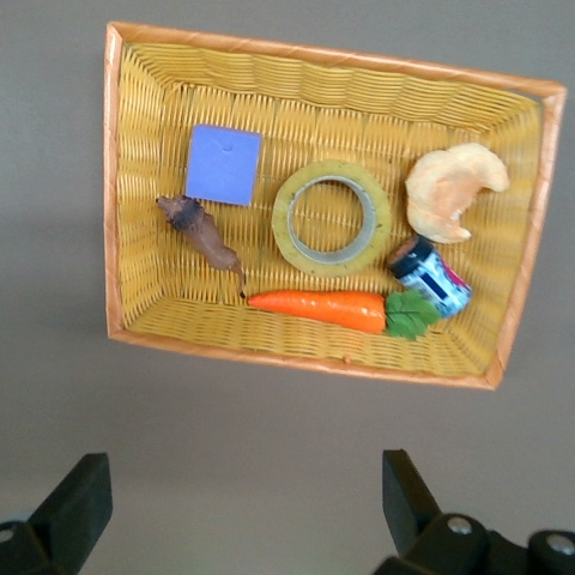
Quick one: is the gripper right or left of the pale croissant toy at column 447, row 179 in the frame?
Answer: left
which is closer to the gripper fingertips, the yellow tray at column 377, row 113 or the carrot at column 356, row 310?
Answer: the carrot
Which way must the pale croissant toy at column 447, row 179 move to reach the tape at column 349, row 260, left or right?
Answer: left
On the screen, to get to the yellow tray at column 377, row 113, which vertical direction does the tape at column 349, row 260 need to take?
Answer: up
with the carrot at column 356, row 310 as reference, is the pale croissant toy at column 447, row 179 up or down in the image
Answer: up
